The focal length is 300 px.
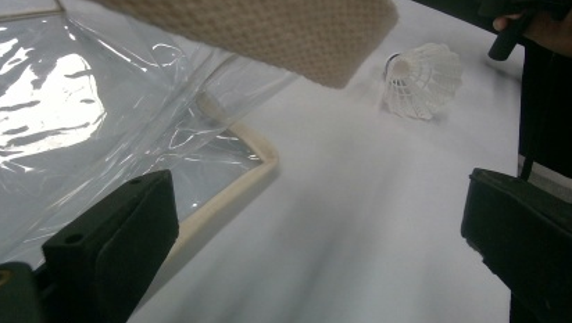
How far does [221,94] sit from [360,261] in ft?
0.493

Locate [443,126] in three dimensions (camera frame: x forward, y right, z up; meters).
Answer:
(0.263, 0.139, 0.031)

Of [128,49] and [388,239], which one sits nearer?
[388,239]

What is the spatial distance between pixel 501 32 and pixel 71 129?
451 mm

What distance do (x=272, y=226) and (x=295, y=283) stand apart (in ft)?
0.102

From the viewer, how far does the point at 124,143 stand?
0.170 metres

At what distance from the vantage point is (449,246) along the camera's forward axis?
174 millimetres

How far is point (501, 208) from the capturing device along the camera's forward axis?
2.96 inches

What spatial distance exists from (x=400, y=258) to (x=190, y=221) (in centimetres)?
11.0

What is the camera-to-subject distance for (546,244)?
6.4 cm

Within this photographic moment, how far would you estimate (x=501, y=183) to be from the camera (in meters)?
0.077

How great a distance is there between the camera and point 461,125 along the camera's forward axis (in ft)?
0.896

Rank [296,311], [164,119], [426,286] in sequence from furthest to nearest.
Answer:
[164,119] > [426,286] > [296,311]

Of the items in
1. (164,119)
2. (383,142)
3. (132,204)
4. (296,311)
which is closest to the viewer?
(132,204)

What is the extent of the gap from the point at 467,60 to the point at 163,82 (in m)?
0.377

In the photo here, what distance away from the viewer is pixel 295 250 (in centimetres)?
15.0

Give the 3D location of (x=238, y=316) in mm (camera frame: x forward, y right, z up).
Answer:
(124, -20, -64)

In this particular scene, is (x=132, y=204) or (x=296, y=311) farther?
(x=296, y=311)

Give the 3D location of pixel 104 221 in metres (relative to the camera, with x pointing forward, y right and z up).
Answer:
(0.063, -0.038, -0.012)

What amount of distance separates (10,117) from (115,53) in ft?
0.296

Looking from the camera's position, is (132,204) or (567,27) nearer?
(132,204)

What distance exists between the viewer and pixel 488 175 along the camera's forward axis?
0.082 meters

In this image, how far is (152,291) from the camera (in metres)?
0.122
